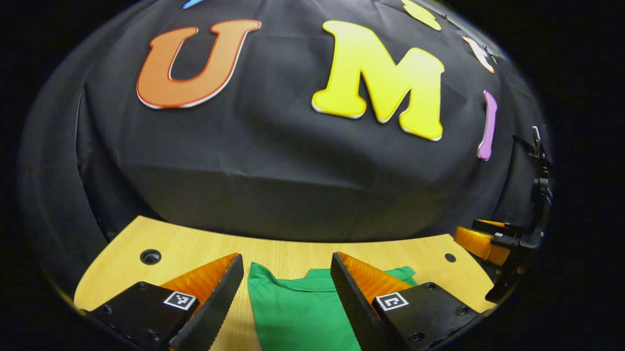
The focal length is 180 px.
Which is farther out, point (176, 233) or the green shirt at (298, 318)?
point (176, 233)
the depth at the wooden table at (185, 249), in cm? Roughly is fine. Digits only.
29
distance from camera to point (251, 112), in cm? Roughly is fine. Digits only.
31
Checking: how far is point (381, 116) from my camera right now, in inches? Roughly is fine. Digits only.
14
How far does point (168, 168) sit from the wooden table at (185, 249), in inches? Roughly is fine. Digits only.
8
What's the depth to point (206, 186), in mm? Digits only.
337
